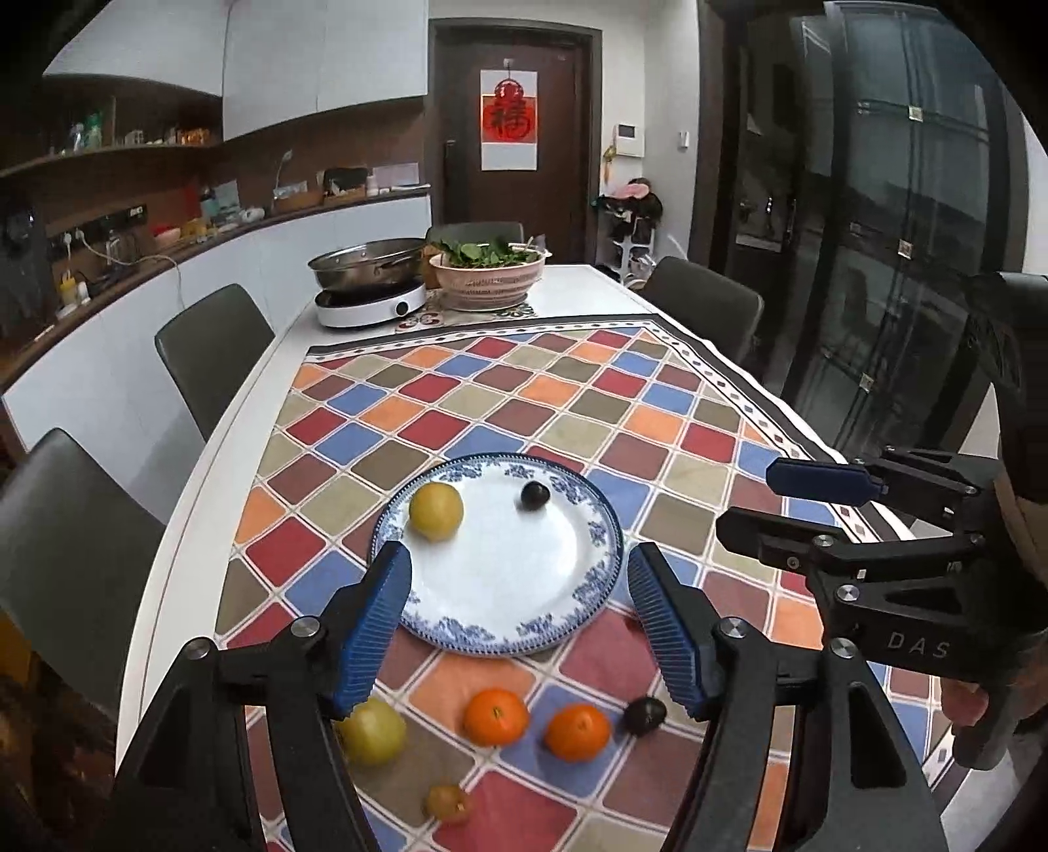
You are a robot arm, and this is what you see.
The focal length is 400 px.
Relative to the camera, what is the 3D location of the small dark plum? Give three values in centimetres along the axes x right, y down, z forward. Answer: [1.5, 4.6, 36.3]
